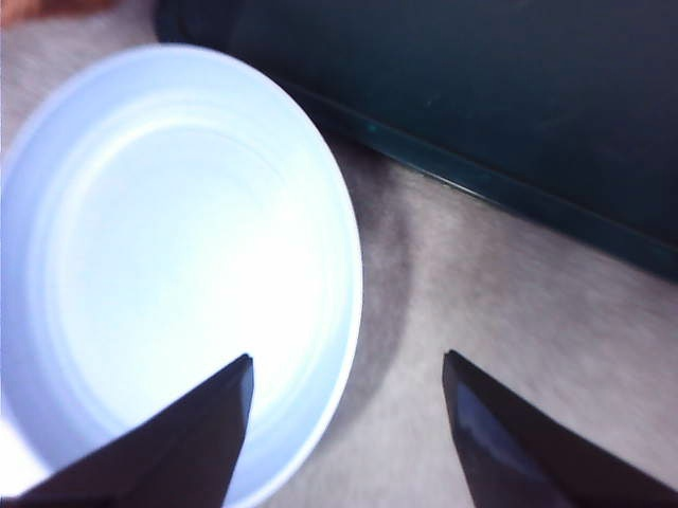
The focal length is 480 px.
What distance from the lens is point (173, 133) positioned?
0.227 m

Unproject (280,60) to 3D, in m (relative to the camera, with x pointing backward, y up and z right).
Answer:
(-0.207, 0.083, -0.029)

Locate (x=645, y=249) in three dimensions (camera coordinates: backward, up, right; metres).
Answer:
(-0.152, 0.001, 0.095)

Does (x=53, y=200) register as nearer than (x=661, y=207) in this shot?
No

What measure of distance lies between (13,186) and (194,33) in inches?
4.52

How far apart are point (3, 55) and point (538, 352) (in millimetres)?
326

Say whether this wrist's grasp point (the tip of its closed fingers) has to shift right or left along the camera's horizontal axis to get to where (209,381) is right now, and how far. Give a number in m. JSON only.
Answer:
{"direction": "left", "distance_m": 0.031}

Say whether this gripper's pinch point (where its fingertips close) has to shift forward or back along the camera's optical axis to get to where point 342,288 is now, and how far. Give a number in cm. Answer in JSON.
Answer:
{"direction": "forward", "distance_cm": 6.6}

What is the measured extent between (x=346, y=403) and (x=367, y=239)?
66 mm

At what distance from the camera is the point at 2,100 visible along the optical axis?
0.275 metres

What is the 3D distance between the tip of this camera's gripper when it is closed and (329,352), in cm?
7.1

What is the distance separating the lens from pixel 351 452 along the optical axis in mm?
190

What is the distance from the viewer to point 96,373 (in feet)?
0.784

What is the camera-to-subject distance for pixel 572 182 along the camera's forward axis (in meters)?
0.163

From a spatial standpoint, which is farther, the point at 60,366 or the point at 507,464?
the point at 60,366

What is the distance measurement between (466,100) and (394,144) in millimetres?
31

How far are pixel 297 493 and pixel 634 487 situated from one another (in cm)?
15.9

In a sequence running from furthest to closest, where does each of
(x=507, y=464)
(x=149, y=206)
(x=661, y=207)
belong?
(x=149, y=206), (x=661, y=207), (x=507, y=464)

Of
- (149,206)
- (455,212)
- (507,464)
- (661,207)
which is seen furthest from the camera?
(149,206)

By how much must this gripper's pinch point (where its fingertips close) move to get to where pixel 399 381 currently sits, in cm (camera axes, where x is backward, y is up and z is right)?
(-6.1, -2.0, 1.9)

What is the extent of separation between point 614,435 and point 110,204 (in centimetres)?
23.8

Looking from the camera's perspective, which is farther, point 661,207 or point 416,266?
point 416,266

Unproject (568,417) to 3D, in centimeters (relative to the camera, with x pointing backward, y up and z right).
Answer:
(-16.3, -5.6, 7.5)

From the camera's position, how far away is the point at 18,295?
243 millimetres

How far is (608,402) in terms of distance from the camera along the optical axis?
0.521 ft

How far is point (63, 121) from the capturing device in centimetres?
22.6

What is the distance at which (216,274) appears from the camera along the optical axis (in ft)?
0.710
